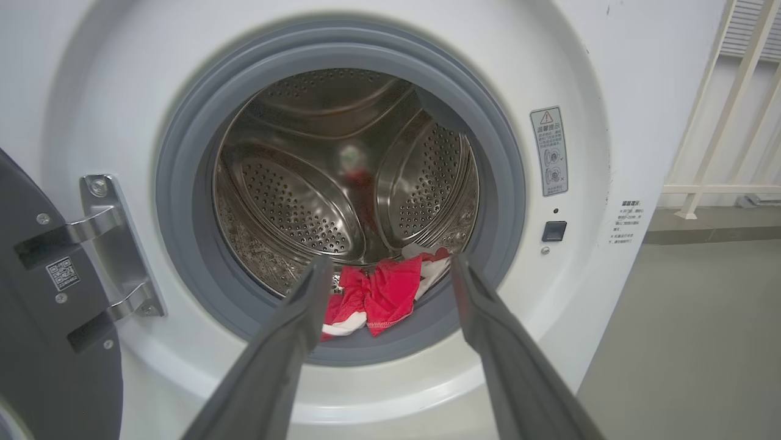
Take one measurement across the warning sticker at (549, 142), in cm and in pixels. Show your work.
Real size ≈ 8.3 cm
Opposite edges: (544, 109), (558, 194)
Size in pixels = √((558 − 544)² + (194 − 109)²) = 86 px
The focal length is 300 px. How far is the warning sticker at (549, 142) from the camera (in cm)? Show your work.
Distance from the camera = focal length × real size / size in pixels = 300 × 8.3 / 86 = 29.0 cm
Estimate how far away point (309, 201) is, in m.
0.652
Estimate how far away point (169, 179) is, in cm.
24.0
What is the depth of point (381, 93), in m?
0.560
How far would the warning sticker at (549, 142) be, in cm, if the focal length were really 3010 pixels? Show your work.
Distance from the camera = focal length × real size / size in pixels = 3010 × 8.3 / 86 = 290.5 cm
